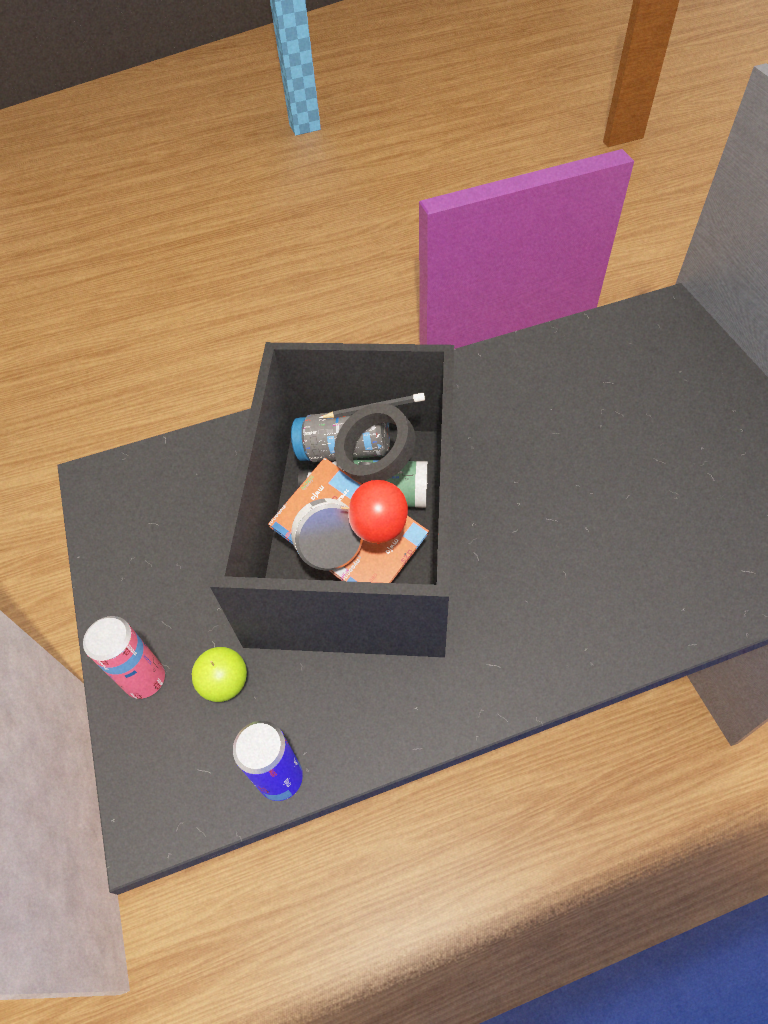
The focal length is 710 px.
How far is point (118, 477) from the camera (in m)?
1.081
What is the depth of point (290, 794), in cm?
80.1
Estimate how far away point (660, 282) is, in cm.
245.4
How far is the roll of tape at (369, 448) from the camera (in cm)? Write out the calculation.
Physical size ≈ 10.2 cm
Endpoints: (346, 472), (403, 415)
Size in the image = √((403 - 346)² + (472 - 415)²) = 81 px
Distance from the camera = focal length × physical size / size in the image = 710 × 10.2 / 81 = 89.4 cm
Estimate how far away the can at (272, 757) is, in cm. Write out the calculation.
Physical size ≈ 4.8 cm
Endpoints: (249, 777), (288, 744)
Size in the image = √((288 - 249)² + (777 - 744)²) = 51 px
Distance from the camera = focal length × physical size / size in the image = 710 × 4.8 / 51 = 66.8 cm
